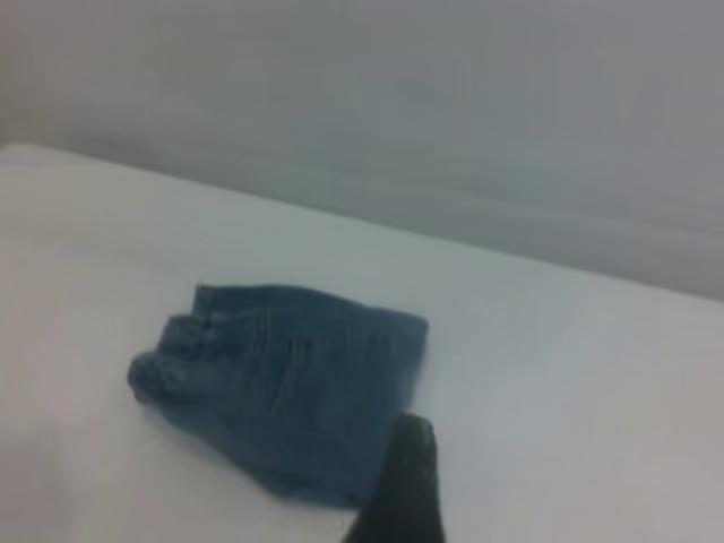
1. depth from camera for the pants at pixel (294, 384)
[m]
0.651 meters
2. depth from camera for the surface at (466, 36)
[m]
0.804 meters
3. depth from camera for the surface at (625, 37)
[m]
0.743 meters
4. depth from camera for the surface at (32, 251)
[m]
0.878 meters
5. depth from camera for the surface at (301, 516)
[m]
0.599 meters
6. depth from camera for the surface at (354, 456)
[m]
0.608 meters
